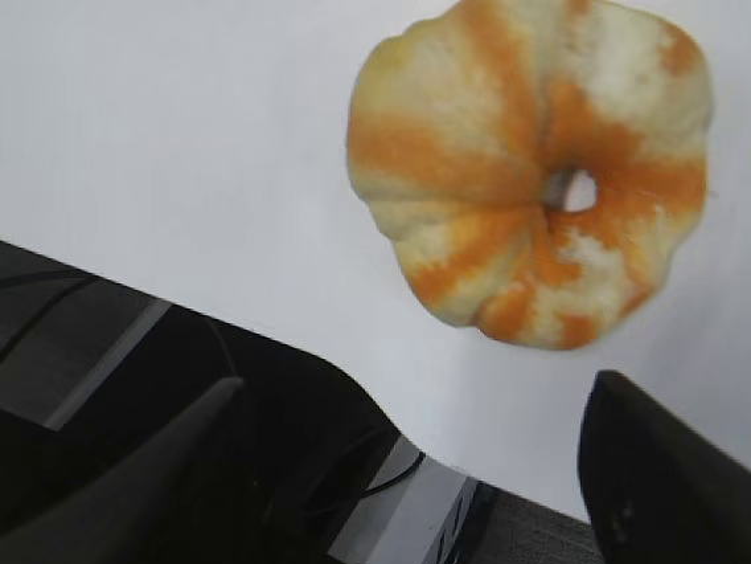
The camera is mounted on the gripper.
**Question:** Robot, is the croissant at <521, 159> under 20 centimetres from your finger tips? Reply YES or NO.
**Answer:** YES

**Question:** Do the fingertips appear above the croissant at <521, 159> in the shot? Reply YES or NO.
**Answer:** NO

